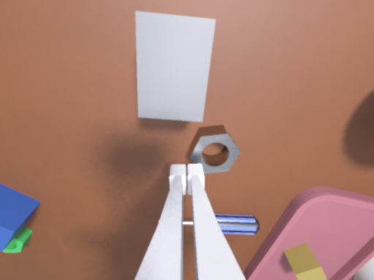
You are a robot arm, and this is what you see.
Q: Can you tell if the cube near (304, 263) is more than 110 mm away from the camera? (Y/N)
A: Y
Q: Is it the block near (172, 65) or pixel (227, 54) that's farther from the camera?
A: pixel (227, 54)
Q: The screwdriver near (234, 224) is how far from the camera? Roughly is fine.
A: 182 mm
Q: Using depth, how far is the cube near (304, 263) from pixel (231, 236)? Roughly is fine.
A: 75 mm
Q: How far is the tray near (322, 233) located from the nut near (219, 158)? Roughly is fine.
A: 151 mm
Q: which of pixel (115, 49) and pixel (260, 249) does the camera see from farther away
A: pixel (260, 249)
